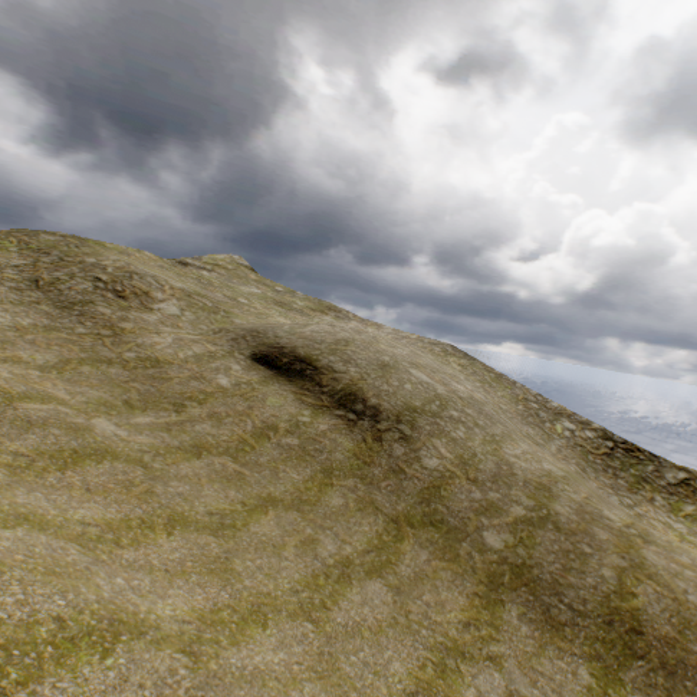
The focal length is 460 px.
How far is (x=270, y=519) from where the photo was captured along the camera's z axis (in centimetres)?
1271

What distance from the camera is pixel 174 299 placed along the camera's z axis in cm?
2785

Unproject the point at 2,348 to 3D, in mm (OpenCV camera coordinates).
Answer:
(-11605, 29, 16323)

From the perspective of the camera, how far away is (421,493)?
15.6 metres

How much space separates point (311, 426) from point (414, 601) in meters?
8.22

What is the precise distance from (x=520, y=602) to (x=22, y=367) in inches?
662

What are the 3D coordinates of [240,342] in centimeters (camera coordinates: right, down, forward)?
(-561, -26, 2476)

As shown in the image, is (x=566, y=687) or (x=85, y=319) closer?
(x=566, y=687)

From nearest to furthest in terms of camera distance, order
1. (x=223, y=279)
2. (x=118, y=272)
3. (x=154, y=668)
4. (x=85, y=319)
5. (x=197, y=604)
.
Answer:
(x=154, y=668)
(x=197, y=604)
(x=85, y=319)
(x=118, y=272)
(x=223, y=279)

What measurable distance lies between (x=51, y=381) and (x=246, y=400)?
258 inches

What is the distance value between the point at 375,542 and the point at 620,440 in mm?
30141

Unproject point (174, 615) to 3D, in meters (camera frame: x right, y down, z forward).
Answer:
(-2.81, 4.38, 7.69)

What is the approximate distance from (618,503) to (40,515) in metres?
29.6

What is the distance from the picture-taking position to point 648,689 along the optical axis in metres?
10.4

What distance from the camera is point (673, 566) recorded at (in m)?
14.3

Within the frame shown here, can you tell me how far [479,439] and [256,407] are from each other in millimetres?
9847

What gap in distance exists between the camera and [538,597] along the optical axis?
488 inches

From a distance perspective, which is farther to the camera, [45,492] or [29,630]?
[45,492]

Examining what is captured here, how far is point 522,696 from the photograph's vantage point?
31.4ft

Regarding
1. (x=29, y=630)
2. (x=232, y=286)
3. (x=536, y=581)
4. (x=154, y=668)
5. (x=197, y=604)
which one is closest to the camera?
(x=29, y=630)

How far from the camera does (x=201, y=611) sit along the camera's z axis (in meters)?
8.29

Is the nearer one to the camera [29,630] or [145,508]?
[29,630]

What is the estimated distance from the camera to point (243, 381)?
20.4 metres
